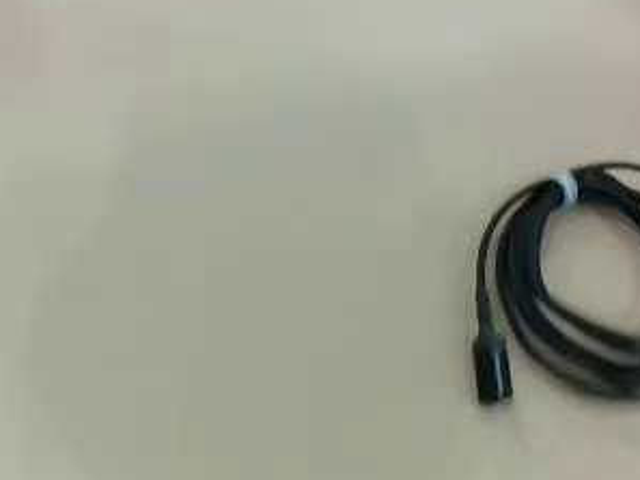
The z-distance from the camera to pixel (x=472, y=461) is 344 mm.
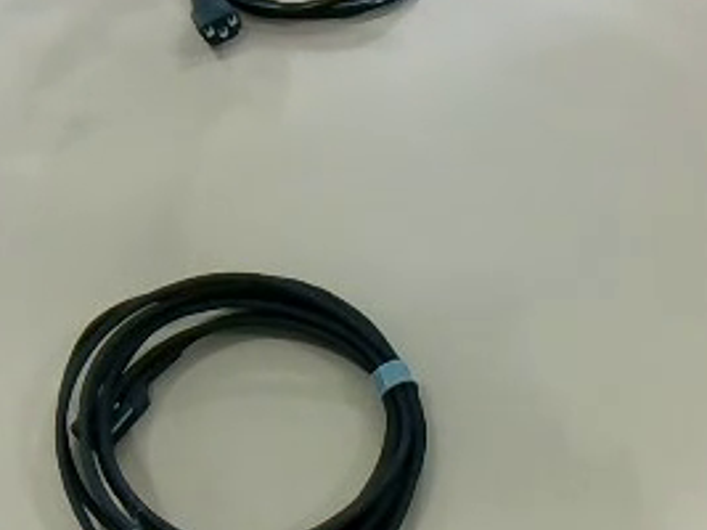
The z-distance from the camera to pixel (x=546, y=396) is 386 mm.
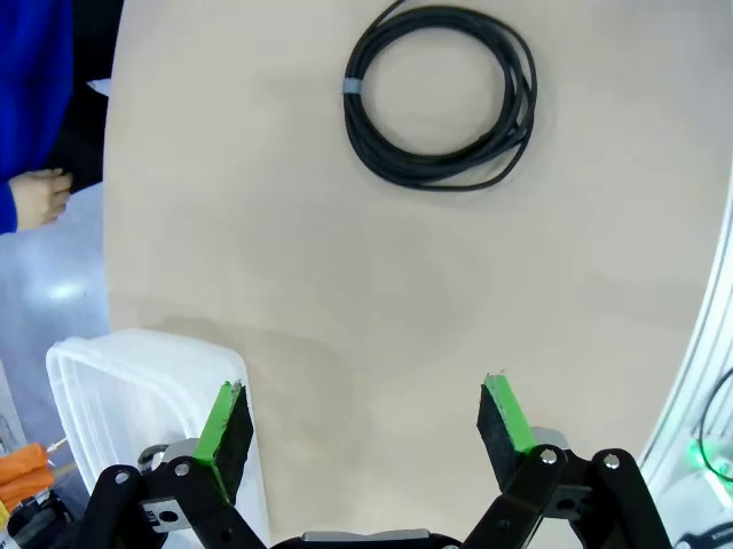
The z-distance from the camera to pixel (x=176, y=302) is 399 mm.
